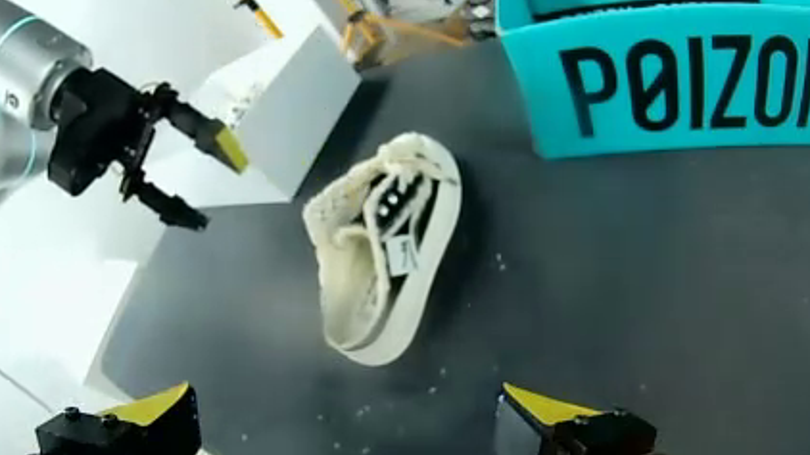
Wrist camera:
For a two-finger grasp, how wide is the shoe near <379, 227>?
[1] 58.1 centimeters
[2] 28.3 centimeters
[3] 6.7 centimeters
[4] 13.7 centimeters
[4]

